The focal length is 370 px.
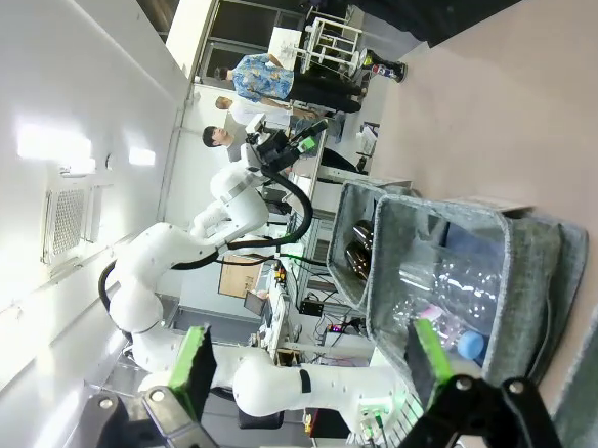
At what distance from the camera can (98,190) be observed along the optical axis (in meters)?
3.150

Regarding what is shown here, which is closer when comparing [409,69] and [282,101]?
[409,69]

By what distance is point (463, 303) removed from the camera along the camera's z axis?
0.447m

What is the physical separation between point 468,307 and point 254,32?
539.9cm

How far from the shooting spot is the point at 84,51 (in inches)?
92.36

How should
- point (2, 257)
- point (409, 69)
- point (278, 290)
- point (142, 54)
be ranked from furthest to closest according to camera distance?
point (142, 54) > point (278, 290) > point (2, 257) > point (409, 69)

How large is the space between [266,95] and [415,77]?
3.711 metres

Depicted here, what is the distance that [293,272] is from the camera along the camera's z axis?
2491mm

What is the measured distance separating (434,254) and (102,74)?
10.755 feet

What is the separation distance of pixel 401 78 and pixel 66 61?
2506 millimetres

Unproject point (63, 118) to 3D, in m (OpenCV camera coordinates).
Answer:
(-1.788, -0.804, 2.325)

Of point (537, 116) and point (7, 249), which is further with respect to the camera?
point (7, 249)

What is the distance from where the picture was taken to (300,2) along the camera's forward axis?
469.0 centimetres

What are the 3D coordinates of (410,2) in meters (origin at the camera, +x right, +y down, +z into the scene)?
(0.212, -0.425, 0.595)

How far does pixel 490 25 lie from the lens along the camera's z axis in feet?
1.547

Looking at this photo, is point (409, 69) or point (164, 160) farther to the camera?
point (164, 160)

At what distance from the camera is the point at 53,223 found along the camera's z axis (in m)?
2.383

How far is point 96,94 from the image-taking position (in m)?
2.762

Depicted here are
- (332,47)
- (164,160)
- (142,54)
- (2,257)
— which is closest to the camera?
(2,257)

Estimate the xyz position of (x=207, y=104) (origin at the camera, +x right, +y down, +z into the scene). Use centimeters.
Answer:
(-137.9, -179.0, 522.8)

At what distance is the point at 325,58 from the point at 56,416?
515.8 centimetres

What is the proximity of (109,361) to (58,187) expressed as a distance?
2364mm

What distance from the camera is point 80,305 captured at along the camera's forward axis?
9.912 feet
